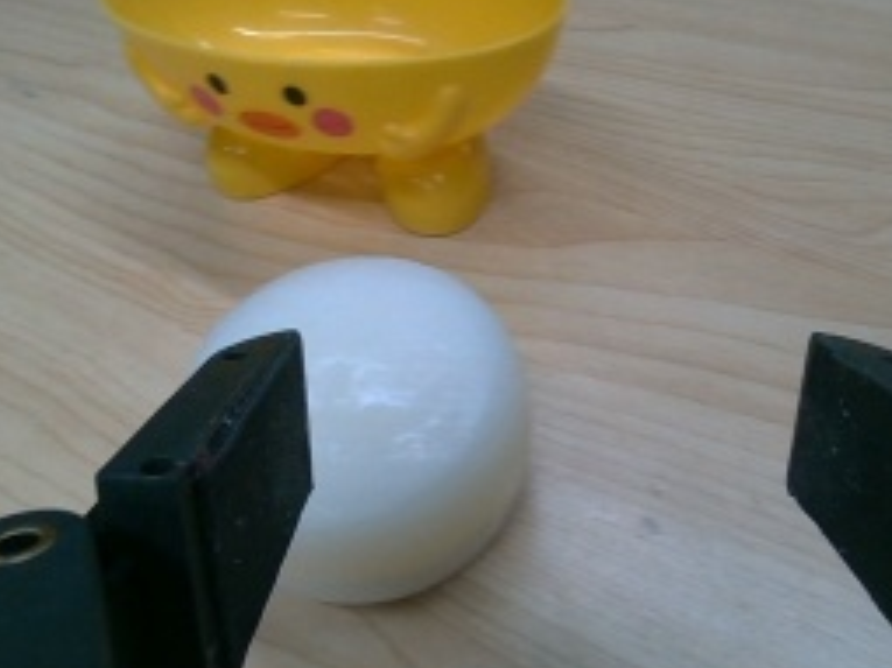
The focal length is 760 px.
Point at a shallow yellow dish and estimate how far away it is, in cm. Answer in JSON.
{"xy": [390, 8], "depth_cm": 22.6}
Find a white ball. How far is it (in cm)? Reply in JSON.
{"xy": [421, 431], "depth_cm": 12.9}
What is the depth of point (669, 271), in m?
0.197
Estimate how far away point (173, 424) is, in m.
0.073
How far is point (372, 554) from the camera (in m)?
0.129
